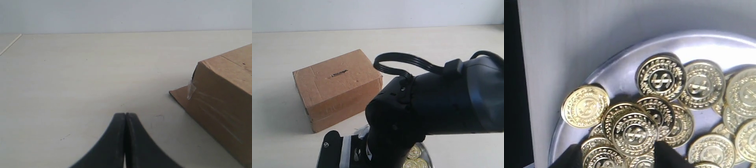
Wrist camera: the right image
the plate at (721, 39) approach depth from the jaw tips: 0.040 metres
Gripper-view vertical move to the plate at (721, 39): up
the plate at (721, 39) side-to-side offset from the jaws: right: 0.068 metres
